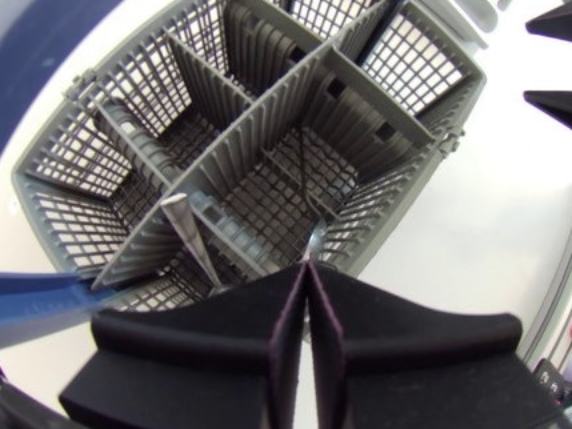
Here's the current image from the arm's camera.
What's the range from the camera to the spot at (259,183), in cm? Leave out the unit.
22.1
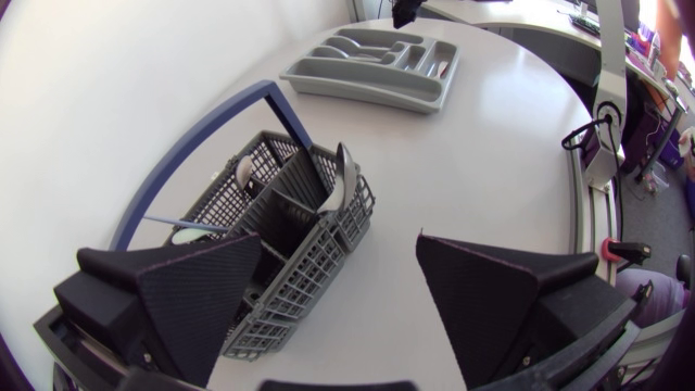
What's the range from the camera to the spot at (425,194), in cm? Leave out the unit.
32.5
